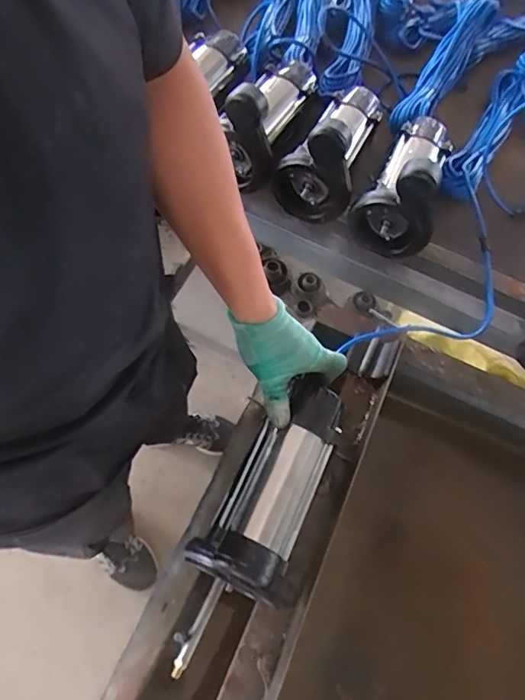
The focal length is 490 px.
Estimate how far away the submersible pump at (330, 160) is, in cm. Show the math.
Edge pixels: (359, 85), (306, 222)
True span: about 22.9 cm
Apparent span = sqrt((359 - 306)^2 + (222 - 85)^2) = 147 px
Depth = focal length * true span / apparent span = 490 * 22.9 / 147 = 76.3 cm
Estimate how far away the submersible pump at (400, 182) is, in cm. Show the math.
Edge pixels: (445, 126), (367, 248)
True span: about 22.1 cm
Apparent span = sqrt((445 - 367)^2 + (248 - 126)^2) = 145 px
Depth = focal length * true span / apparent span = 490 * 22.1 / 145 = 74.7 cm
